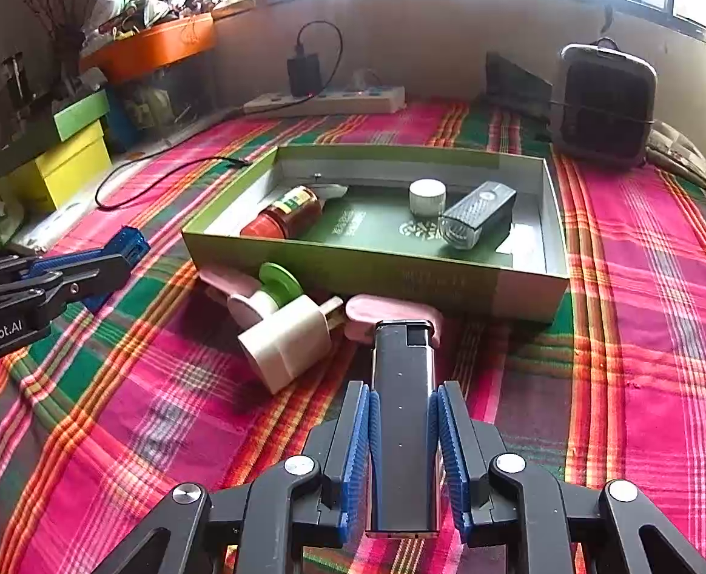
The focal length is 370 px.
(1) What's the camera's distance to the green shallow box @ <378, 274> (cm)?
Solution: 20.2 cm
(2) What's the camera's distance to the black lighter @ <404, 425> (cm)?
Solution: 10.9 cm
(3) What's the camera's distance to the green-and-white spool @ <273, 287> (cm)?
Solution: 20.1 cm
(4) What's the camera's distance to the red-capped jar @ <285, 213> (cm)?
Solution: 24.4 cm
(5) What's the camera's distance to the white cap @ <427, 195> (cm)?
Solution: 26.0 cm
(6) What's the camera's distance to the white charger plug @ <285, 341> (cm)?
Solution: 16.5 cm
